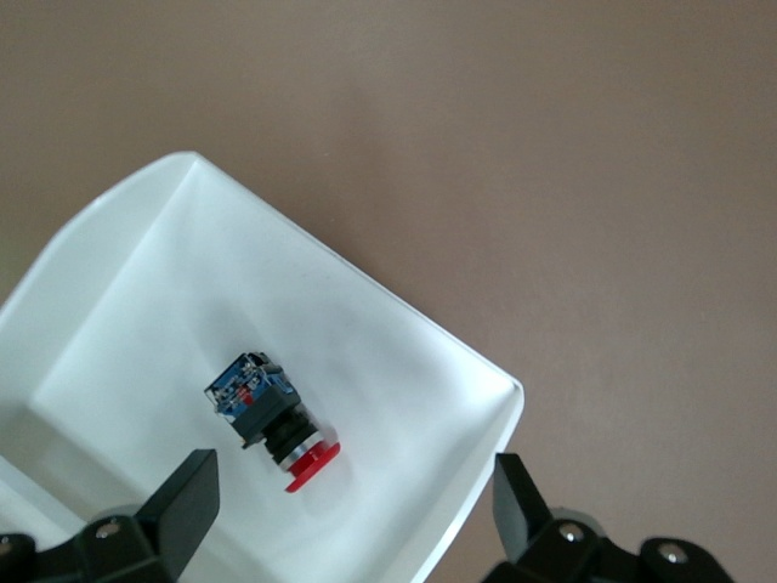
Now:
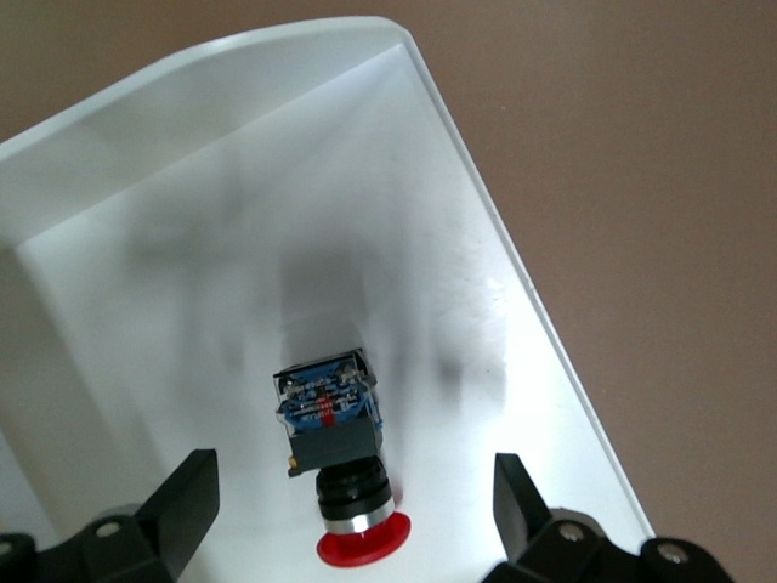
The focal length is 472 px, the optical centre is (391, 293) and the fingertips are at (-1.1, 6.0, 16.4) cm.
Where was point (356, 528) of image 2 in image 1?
[297, 456]
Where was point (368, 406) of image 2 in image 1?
[268, 379]
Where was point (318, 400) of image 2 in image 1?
[236, 391]
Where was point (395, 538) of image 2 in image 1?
[326, 452]
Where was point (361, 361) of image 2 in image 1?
[255, 356]
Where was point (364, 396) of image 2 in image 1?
[263, 374]
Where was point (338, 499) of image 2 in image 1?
[278, 444]
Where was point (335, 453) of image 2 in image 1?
[263, 418]
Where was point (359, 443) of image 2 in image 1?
[273, 403]
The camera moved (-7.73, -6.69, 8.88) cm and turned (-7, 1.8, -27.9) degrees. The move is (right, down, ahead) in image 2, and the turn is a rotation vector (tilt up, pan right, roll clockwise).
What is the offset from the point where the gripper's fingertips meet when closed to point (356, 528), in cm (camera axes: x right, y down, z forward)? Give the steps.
In image 1: (297, 456)
Lens distortion: small
Without the rotation = (297, 456) rotated by (7, -1.8, 27.9) degrees = (234, 333)
Shift in y = 333 − 528 = -195 px
Pixels from centre = 333 − 293 = 40 px
Depth = (focal length × move down − pixels from centre × move ahead) ÷ shift = (472 × (-6.69) − 40 × 8.88) ÷ (-195) = (-3157.68 − 355.2) ÷ (-195) = -3512.88 ÷ (-195) = 18.0 cm
Right of the camera = (x − centre x) × depth ÷ focal length = (356 − 391) × 18.0 ÷ 472 = -1.3 cm
Down from the camera = (y − centre y) × depth ÷ focal length = (528 − 293) × 18.0 ÷ 472 = 9.0 cm
From the fingertips = (right, down, depth) − fingertips = (-1.3, 9.0, 18.0) − (-1.1, 6.0, 16.4) = (-0.2, 3.0, 1.6) cm
Is that point where the fingertips would close? no
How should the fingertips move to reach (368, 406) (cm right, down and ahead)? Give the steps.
In image 1: (268, 379)
Lens distortion: small
Without the rotation = (268, 379) rotated by (7, -1.8, 27.9) degrees = (241, 252)
Shift in y = 252 − 406 = -154 px
Pixels from centre = 252 − 293 = -41 px
Depth = (focal length × move down − pixels from centre × move ahead) ÷ shift = (472 × (-6.69) − (-41) × 8.88) ÷ (-154) = (-3157.68 − (-364.08)) ÷ (-154) = -2793.6 ÷ (-154) = 18.1 cm
Right of the camera = (x − centre x) × depth ÷ focal length = (368 − 391) × 18.1 ÷ 472 = -0.9 cm
Down from the camera = (y − centre y) × depth ÷ focal length = (406 − 293) × 18.1 ÷ 472 = 4.3 cm
From the fingertips = (right, down, depth) − fingertips = (-0.9, 4.3, 18.1) − (-1.1, 6.0, 16.4) = (0.2, -1.7, 1.7) cm
Is that point where the fingertips would close? no
